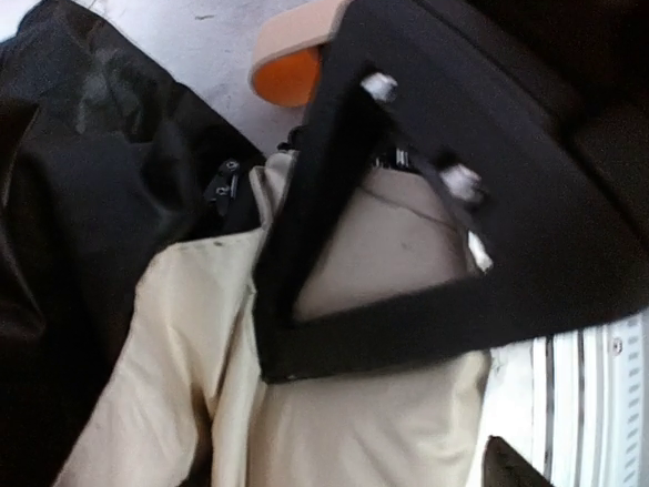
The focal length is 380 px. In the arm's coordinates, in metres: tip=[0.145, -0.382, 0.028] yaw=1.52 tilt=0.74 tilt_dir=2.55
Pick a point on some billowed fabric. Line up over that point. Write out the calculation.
Billowed fabric: at (156, 429)
Where the gripper would land: (337, 440)
Error right in the picture ≈ -0.053 m
Error up in the picture ≈ 0.013 m
Picture right, in the arm's axes = (cos(yaw), sin(yaw)) = (cos(1.52), sin(1.52)) = (0.051, 0.999)
Picture up, in the arm's axes = (-sin(yaw), cos(yaw)) = (-0.999, 0.051)
Move = error right × picture right + error up × picture up = -0.053 × (0.051, 0.999) + 0.013 × (-0.999, 0.051) = (-0.016, -0.052) m
Target = tip + move = (0.145, -0.382) + (-0.016, -0.052) = (0.129, -0.434) m
Length of the move = √((-0.016)² + (-0.052)²) = 0.054 m
Lined up before moving (within 0.02 m)? 0.054 ≥ 0.02, so no
